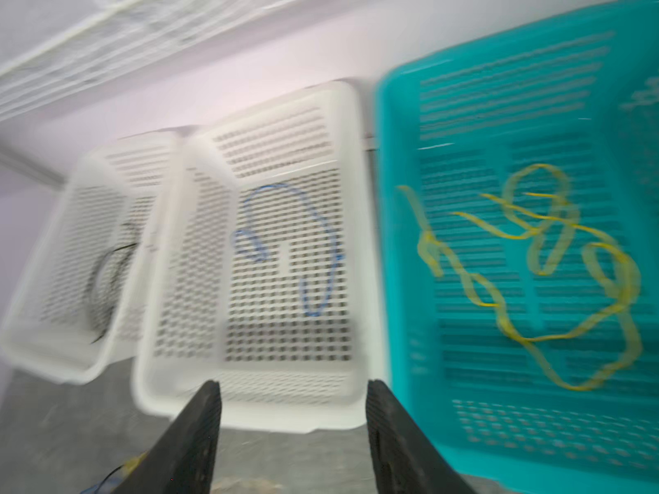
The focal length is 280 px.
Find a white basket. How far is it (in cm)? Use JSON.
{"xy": [229, 326], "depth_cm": 39.0}
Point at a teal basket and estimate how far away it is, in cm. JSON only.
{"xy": [564, 93], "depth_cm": 29.9}
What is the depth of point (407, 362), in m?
0.213
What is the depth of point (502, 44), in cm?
27.5
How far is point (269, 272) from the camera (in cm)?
39.5
